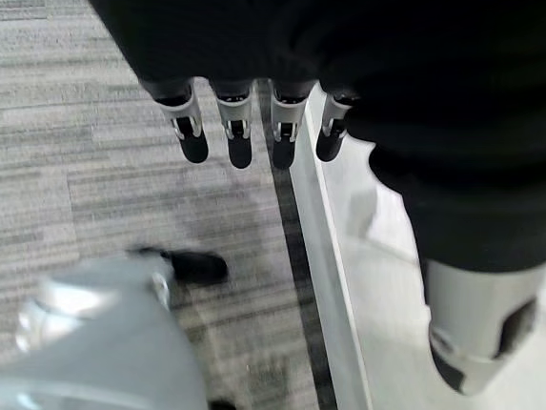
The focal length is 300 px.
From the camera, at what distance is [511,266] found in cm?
6.4

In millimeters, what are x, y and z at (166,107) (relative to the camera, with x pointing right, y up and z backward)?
(-46, 42, -133)

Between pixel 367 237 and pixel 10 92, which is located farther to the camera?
pixel 10 92

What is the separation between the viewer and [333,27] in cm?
5.4

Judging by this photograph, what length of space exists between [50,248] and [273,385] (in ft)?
1.584

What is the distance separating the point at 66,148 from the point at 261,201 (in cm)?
37.4

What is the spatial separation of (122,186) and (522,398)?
2.069ft

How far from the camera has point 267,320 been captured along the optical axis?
0.586m

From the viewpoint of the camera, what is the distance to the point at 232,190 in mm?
622

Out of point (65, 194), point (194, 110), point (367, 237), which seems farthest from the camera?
point (65, 194)

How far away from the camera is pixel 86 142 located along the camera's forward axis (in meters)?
0.577

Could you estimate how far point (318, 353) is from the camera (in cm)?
59.8

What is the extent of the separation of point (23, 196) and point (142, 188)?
0.195 m

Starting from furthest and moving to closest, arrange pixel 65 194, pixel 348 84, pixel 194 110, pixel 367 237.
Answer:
pixel 65 194, pixel 367 237, pixel 194 110, pixel 348 84

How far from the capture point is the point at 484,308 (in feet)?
0.239

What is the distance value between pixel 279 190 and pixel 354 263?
40.2 centimetres

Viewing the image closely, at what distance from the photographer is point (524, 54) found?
4.1 cm

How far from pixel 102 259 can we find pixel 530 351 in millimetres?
608

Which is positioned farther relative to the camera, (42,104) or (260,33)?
(42,104)

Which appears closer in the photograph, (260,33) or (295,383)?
(260,33)

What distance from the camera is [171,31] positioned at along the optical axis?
0.216 ft

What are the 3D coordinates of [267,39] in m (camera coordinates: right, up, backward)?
(-0.001, 0.034, -0.064)

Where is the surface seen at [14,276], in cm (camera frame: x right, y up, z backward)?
(-44.1, -12.4, -51.0)
